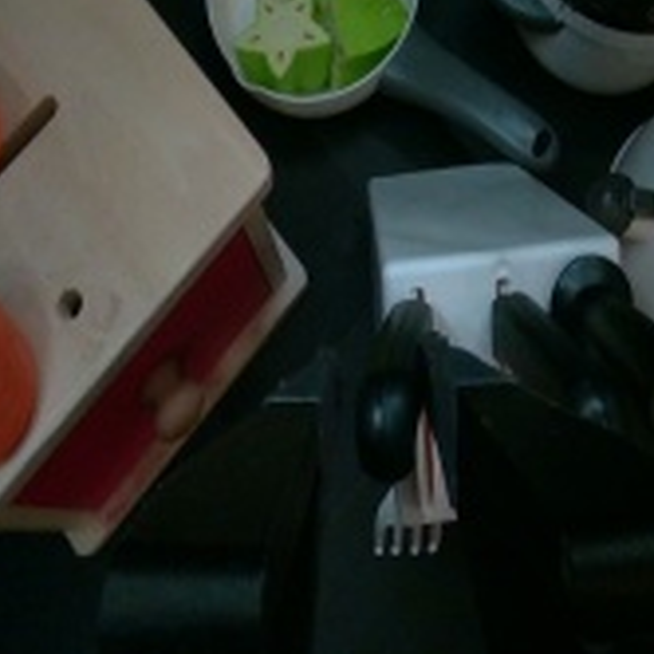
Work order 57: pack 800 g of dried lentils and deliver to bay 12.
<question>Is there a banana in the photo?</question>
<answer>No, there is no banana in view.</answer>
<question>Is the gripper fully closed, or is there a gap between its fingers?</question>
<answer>The gripper is open, with a gap between its fingers.</answer>
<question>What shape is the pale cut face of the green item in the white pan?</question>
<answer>It is shaped like a star.</answer>
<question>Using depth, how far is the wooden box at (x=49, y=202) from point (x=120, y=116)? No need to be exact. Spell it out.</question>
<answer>Thirty-two millimetres.</answer>
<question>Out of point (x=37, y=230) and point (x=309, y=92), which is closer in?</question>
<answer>Point (x=37, y=230).</answer>
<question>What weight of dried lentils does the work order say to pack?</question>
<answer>The work order says to pack 800 g of dried lentils.</answer>
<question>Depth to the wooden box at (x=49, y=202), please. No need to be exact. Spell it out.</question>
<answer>Two hundred ten millimetres.</answer>
